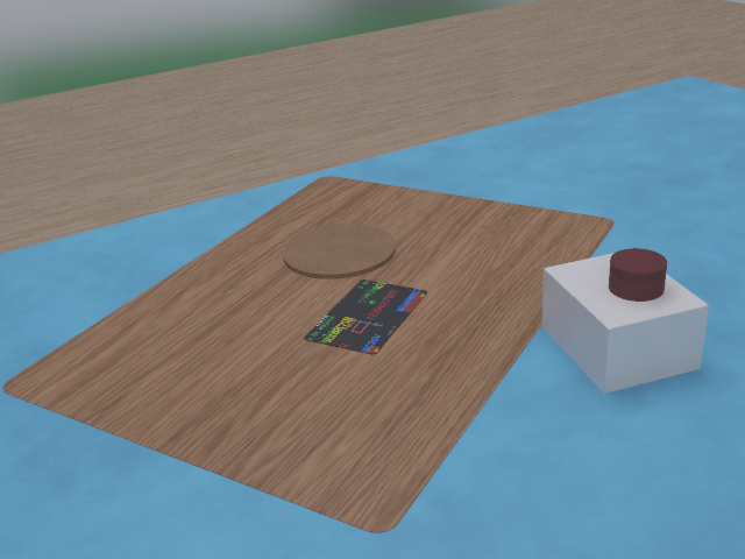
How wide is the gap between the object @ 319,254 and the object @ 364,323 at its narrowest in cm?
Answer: 0.9
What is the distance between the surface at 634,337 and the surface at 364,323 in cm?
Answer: 18.0
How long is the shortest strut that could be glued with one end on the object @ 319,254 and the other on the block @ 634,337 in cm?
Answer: 14.3
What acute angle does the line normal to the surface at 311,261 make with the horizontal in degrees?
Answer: 90
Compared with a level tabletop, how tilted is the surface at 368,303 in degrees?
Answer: 0
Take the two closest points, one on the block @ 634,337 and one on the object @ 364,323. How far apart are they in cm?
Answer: 8.8
